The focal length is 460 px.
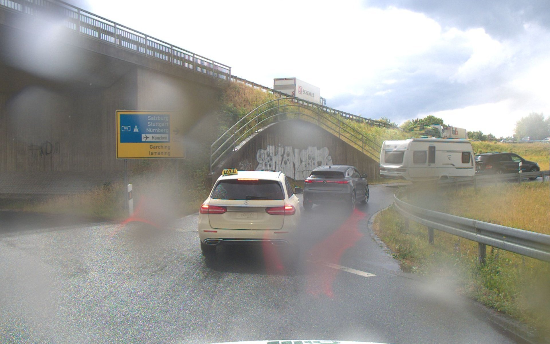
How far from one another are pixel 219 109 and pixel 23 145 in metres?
10.9

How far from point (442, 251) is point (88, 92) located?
2108 centimetres

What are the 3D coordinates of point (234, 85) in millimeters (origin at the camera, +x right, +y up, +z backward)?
(-2954, 5209, -30275)

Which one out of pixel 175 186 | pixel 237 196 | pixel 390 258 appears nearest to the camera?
pixel 237 196

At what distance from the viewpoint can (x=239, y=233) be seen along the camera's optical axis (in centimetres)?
753

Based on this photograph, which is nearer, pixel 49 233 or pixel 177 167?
pixel 49 233

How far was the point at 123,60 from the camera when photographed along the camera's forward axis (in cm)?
2141

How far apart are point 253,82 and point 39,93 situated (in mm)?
15854

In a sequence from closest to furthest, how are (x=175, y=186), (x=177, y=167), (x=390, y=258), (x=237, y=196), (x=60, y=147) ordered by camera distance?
(x=237, y=196) < (x=390, y=258) < (x=175, y=186) < (x=177, y=167) < (x=60, y=147)

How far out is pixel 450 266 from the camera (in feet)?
23.0

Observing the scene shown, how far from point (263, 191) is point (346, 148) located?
74.6 ft

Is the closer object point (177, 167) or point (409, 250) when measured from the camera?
point (409, 250)

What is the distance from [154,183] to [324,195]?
27.6 ft

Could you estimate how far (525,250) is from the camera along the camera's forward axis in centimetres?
599

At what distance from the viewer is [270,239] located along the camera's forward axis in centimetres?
750

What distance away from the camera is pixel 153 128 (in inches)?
702

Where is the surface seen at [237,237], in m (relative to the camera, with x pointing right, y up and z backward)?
(-0.69, -1.05, -7.52)

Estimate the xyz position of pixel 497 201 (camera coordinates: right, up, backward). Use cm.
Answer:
(851, -121, -1809)

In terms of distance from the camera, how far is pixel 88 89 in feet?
78.3

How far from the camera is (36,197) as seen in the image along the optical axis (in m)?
23.1

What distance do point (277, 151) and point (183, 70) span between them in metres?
6.78

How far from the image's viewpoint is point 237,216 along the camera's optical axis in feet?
25.1
